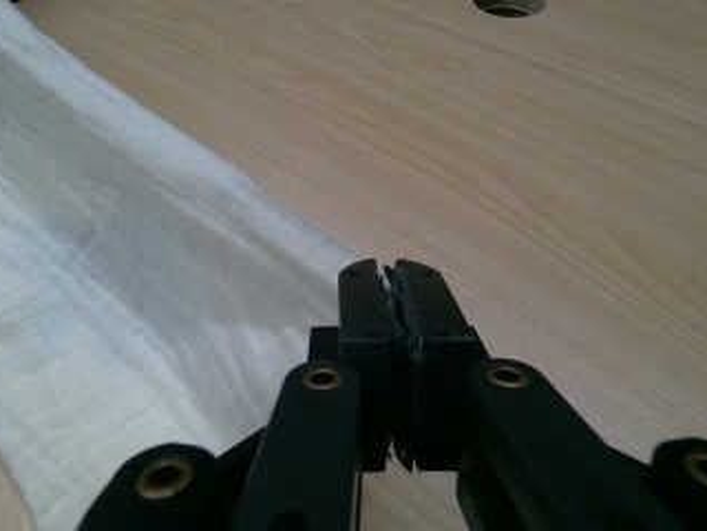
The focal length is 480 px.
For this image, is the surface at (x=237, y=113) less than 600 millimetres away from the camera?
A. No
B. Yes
B
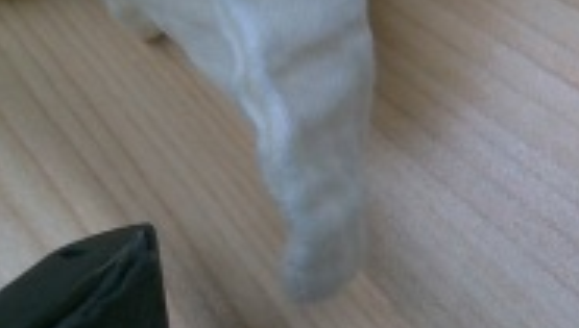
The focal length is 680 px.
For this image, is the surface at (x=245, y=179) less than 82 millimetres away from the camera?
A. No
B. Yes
A
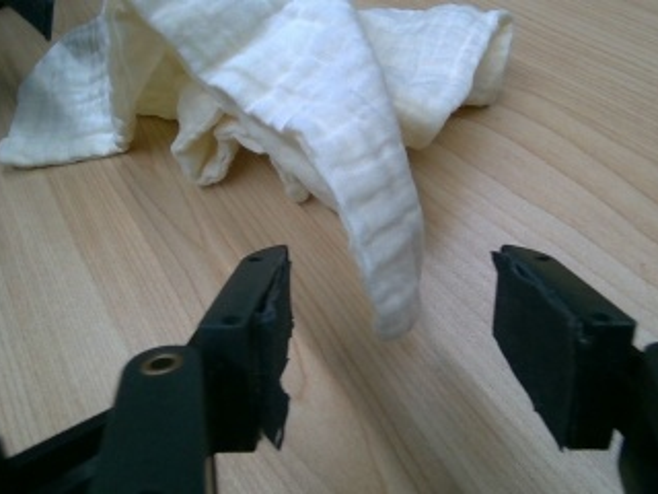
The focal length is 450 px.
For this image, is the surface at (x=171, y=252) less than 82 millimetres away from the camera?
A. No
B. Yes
A
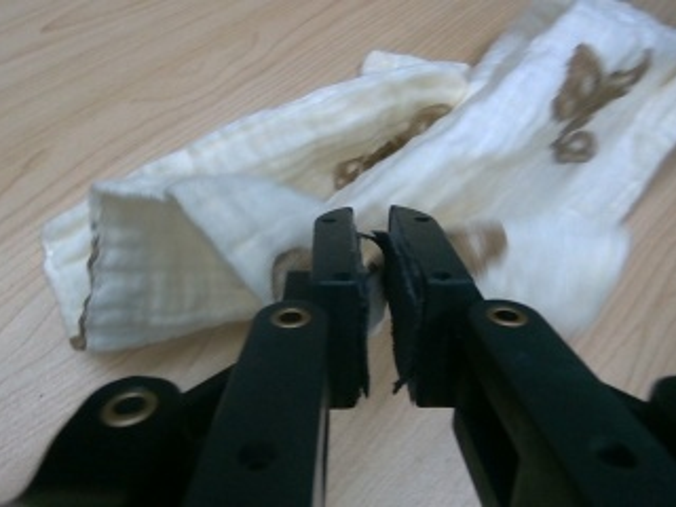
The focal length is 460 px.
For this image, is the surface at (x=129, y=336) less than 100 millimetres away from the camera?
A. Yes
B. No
B
